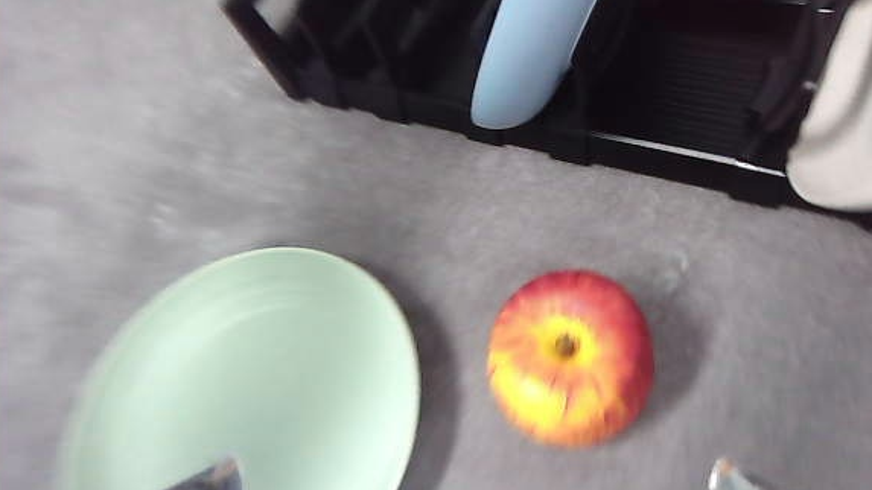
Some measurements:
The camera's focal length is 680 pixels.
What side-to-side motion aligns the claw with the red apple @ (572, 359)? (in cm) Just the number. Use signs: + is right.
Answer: 3.6
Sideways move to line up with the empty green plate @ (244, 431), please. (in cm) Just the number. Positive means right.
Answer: -12.7
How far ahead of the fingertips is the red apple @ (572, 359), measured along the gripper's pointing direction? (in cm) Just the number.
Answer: 13.1
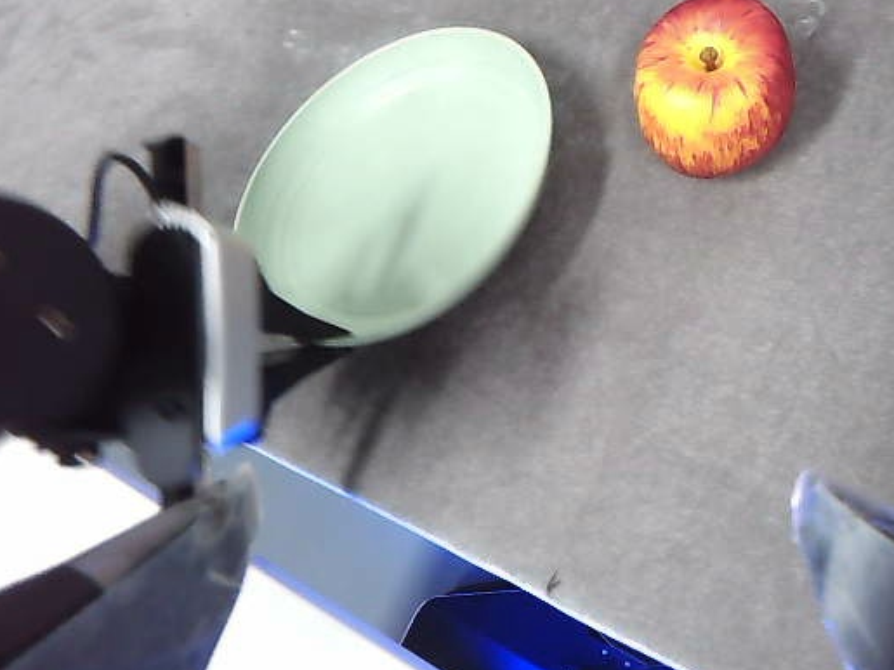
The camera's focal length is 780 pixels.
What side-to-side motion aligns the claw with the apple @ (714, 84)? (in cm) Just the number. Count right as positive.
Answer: 7.5
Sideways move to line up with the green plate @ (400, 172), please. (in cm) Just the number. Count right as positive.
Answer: -7.6
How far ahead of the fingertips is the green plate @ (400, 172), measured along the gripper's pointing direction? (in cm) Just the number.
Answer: 34.1
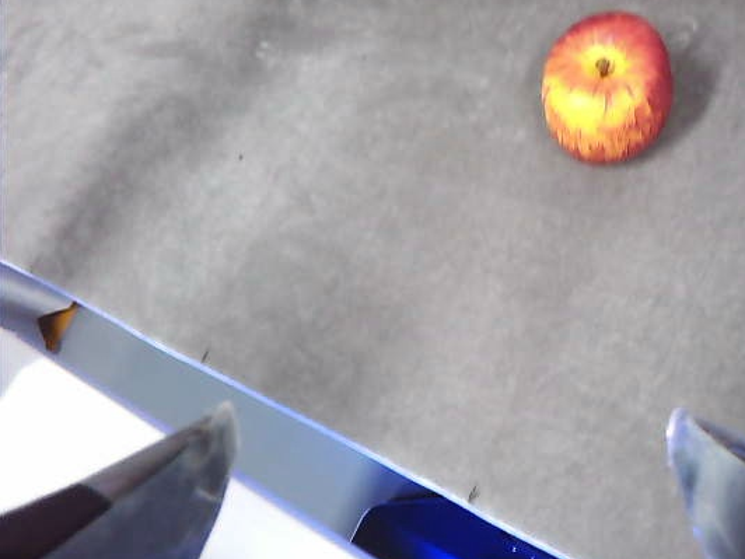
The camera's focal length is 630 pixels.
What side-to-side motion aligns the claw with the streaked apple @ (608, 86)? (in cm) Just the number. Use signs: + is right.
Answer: 7.6
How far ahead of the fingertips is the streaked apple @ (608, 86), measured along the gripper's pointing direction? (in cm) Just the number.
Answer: 22.2
